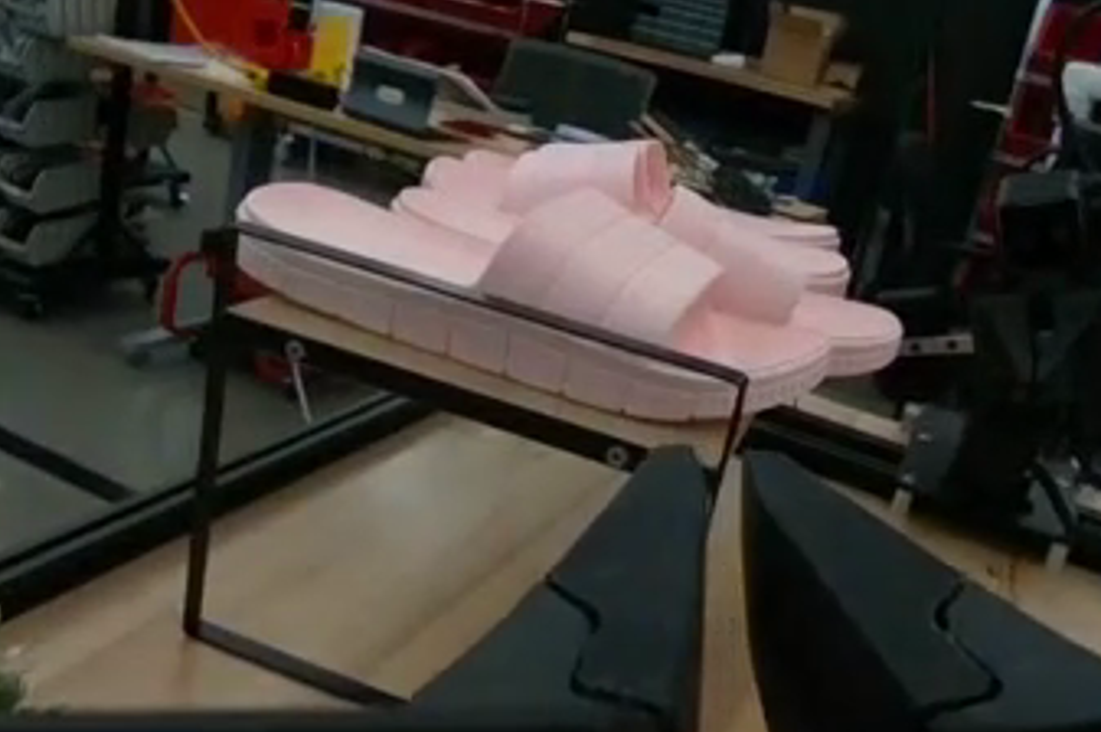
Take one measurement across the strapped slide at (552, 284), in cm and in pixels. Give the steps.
Real size ≈ 24.8 cm
Opposite edges: (264, 187), (821, 376)
Size in pixels = √((821 − 264)² + (376 − 187)²) = 588 px
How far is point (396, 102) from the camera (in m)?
2.336
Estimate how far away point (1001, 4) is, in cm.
435.7
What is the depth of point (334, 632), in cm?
47.0
